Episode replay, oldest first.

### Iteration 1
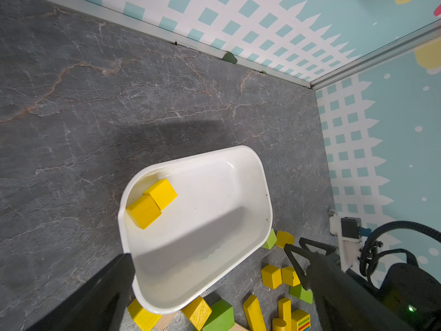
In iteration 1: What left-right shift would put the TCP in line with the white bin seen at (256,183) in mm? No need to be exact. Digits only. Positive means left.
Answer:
-71

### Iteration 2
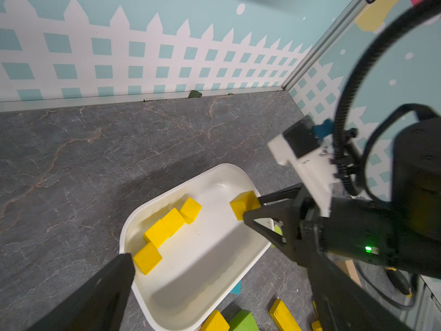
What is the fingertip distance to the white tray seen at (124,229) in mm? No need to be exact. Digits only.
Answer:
194

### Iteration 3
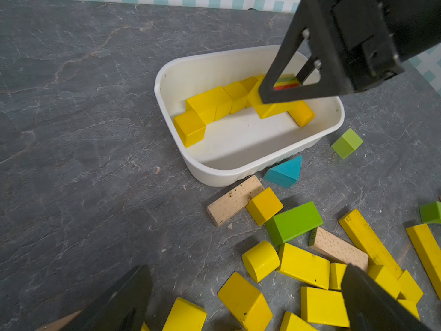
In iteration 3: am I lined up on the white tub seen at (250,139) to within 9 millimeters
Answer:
No.
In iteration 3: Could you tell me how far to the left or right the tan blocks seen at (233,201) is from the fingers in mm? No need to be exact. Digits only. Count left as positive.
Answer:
13
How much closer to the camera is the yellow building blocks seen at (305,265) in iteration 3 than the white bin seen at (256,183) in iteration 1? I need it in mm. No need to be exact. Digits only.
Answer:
123
